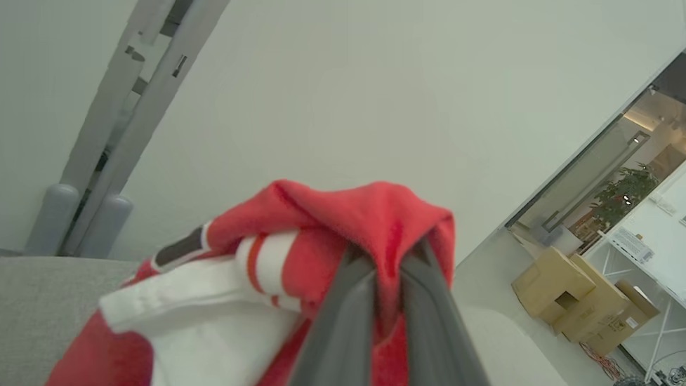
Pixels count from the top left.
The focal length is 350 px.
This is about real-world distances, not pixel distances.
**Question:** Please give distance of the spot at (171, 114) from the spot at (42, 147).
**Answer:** approximately 18.0 centimeters

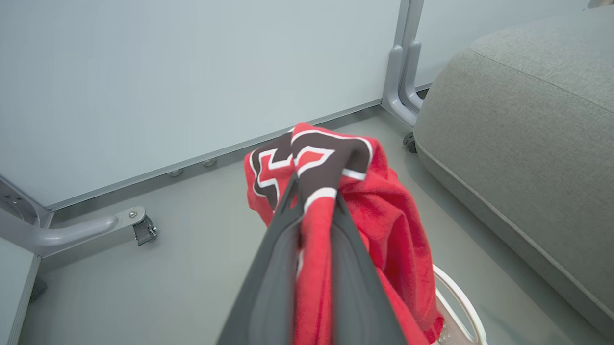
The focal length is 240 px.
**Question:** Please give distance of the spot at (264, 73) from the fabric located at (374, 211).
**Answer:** approximately 51.7 centimeters

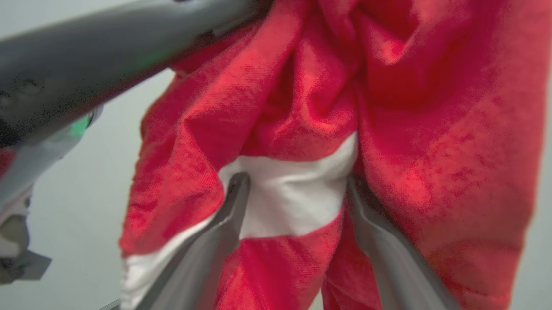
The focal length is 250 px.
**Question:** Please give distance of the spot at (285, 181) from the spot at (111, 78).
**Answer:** approximately 6.4 centimeters

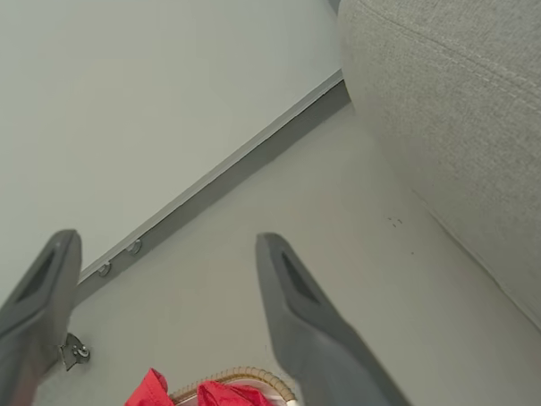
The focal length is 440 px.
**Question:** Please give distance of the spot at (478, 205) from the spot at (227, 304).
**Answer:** approximately 46.1 centimeters

